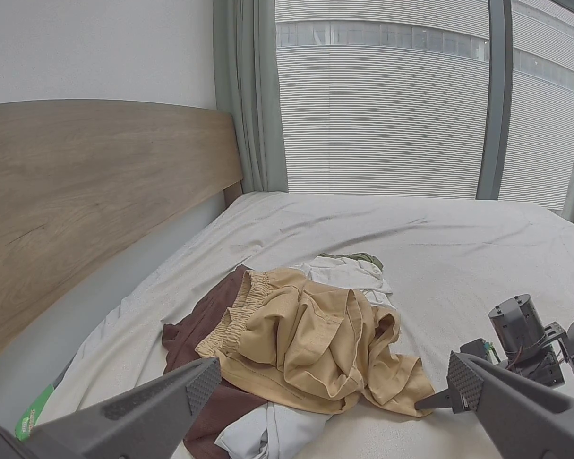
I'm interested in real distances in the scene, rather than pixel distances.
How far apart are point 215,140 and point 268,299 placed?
0.999m

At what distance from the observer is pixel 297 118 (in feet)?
4.604

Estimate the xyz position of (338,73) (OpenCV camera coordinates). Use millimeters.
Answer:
(274, -923, 1270)

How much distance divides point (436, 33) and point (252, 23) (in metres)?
1.077

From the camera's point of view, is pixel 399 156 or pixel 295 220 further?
pixel 399 156

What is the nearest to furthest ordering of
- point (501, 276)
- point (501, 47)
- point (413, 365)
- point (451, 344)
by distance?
point (413, 365)
point (451, 344)
point (501, 276)
point (501, 47)

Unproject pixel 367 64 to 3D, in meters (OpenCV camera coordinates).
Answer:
(0.437, -0.978, 1.218)

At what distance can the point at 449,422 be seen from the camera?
232mm

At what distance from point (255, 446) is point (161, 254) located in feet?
2.306

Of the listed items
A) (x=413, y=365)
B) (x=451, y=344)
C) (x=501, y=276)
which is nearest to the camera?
(x=413, y=365)

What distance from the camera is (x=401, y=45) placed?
113.3cm

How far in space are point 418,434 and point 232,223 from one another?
897 mm

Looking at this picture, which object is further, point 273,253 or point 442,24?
point 442,24

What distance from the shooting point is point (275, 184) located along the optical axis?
145.5 centimetres

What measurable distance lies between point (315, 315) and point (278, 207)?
0.854 metres

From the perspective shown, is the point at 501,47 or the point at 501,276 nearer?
the point at 501,276

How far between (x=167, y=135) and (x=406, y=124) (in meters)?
1.271

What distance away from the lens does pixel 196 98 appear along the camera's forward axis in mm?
1095

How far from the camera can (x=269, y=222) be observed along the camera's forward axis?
0.977 meters

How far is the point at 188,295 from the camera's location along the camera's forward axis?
0.541 metres

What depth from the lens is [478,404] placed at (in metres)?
0.057

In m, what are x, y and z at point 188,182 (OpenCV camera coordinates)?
(-0.384, -0.179, 0.924)

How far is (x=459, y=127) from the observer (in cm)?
122.9
